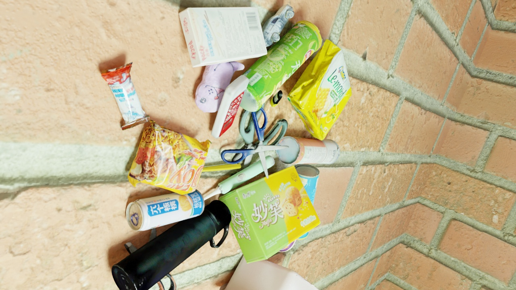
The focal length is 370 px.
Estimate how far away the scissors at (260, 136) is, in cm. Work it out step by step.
Edges: (263, 107), (223, 160)
Physical span across the line of sight ~ 14.0 cm
Span in the image = sqrt((263 - 223)**2 + (160 - 107)**2) = 66 px
Distance from the camera = focal length * physical span / span in the image = 370 * 14.0 / 66 = 78.5 cm
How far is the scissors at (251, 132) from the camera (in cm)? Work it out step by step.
Edges: (262, 112), (231, 159)
Physical span across the line of sight ~ 12.5 cm
Span in the image = sqrt((262 - 231)**2 + (159 - 112)**2) = 56 px
Distance from the camera = focal length * physical span / span in the image = 370 * 12.5 / 56 = 82.6 cm
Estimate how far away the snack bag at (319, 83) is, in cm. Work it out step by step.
Edges: (343, 54), (300, 118)
Physical span across the line of sight ~ 18.3 cm
Span in the image = sqrt((343 - 300)**2 + (118 - 54)**2) = 77 px
Distance from the camera = focal length * physical span / span in the image = 370 * 18.3 / 77 = 87.9 cm
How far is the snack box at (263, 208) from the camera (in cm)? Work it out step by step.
Edges: (233, 232), (309, 198)
Physical span across the line of sight ~ 19.1 cm
Span in the image = sqrt((309 - 233)**2 + (232 - 198)**2) = 83 px
Distance from the camera = focal length * physical span / span in the image = 370 * 19.1 / 83 = 85.1 cm
